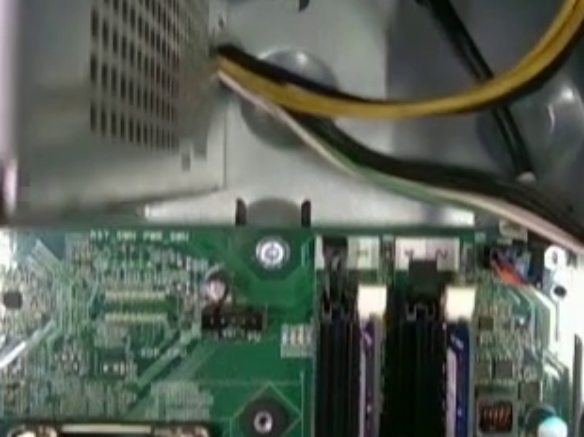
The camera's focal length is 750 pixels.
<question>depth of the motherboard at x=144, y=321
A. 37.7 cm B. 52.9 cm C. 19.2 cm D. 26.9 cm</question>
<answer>C</answer>
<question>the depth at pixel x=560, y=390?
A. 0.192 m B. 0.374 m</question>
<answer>A</answer>
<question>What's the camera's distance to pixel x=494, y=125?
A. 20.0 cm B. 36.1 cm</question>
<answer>A</answer>
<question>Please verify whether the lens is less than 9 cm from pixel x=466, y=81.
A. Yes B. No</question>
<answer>B</answer>
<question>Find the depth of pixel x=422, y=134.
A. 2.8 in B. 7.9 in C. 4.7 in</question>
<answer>B</answer>
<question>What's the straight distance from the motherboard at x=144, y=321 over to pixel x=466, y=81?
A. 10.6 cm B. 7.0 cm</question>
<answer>A</answer>
